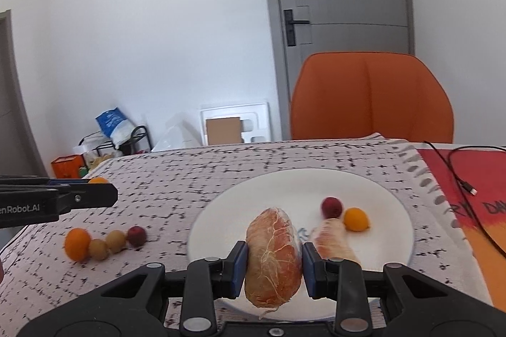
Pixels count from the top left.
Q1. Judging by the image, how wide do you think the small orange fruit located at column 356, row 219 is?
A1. 2.6 centimeters

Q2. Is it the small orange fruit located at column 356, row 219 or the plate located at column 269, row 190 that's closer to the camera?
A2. The small orange fruit

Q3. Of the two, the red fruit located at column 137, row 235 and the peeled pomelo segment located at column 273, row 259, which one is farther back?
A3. The red fruit

